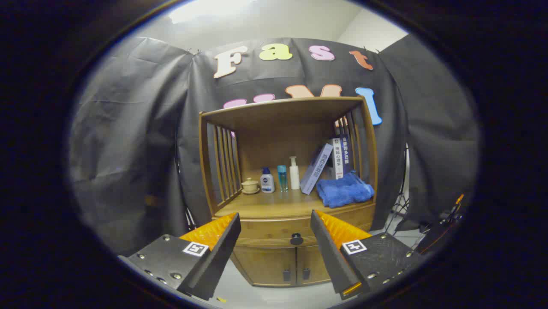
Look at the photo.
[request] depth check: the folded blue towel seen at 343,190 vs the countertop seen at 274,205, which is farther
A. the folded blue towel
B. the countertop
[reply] B.
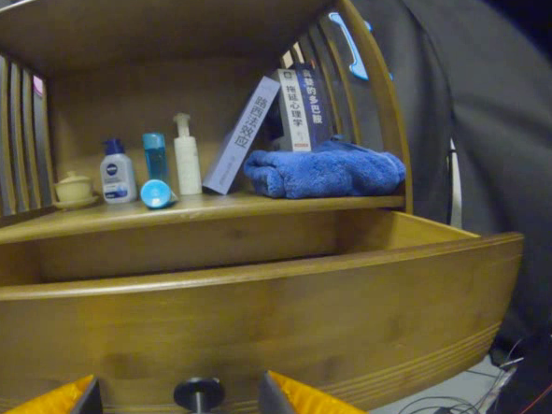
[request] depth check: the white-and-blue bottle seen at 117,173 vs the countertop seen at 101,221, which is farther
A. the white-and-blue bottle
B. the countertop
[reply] A.
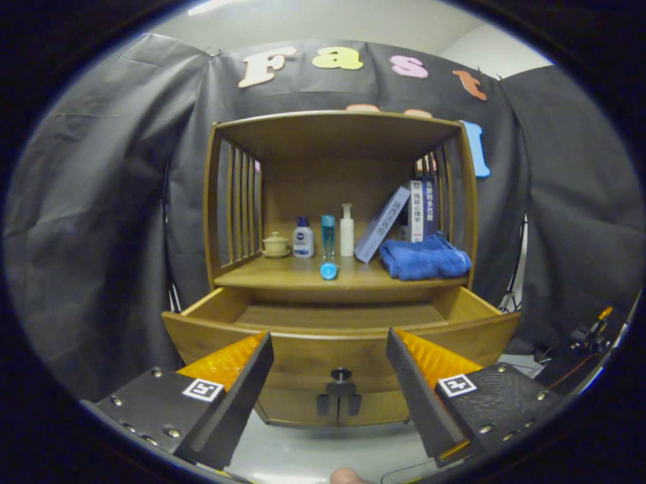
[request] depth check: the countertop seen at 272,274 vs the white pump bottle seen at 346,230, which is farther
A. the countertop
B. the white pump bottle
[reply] B.
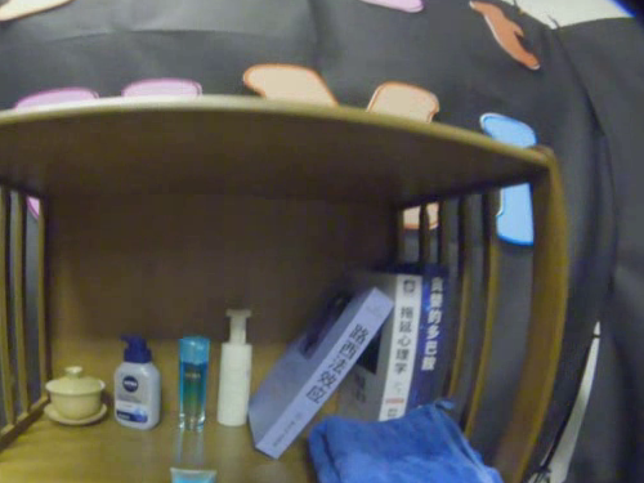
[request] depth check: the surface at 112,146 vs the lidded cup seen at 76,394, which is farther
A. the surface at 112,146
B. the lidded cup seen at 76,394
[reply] B.
